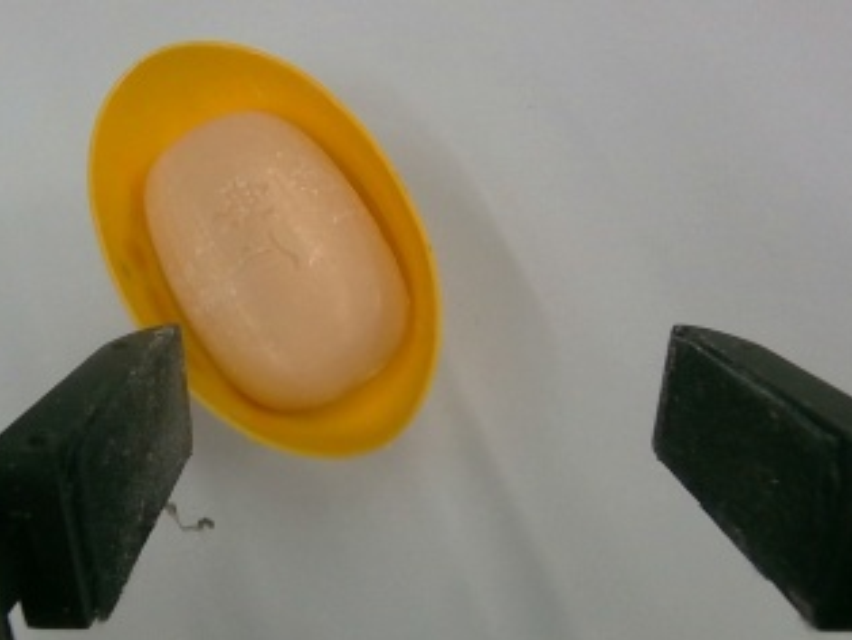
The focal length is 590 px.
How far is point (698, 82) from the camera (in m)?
0.215
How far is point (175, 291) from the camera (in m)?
0.157
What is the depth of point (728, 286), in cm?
19.1
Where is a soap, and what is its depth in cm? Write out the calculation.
Location: (272, 256)
Endpoints: (193, 131), (357, 393)
Span in the image = sqrt((357 - 193)^2 + (393 - 131)^2) = 309 px
True span: about 8.5 cm
Distance = focal length * true span / span in the image = 590 * 8.5 / 309 = 16.2 cm
